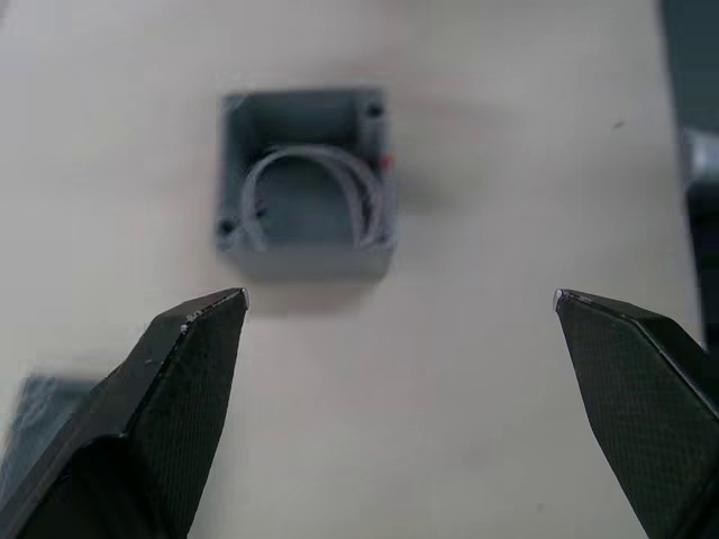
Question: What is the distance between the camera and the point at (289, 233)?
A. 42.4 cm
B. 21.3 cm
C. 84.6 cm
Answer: B.

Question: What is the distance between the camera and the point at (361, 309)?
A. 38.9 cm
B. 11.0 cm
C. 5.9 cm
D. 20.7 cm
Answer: D.

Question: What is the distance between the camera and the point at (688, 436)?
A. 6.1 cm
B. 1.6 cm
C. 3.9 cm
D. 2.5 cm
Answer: A.

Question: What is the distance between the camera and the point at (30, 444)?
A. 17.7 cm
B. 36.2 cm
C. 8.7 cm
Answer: A.

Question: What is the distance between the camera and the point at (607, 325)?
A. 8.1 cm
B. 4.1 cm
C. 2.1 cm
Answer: A.

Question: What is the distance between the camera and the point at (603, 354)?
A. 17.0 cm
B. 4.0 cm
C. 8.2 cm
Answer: C.

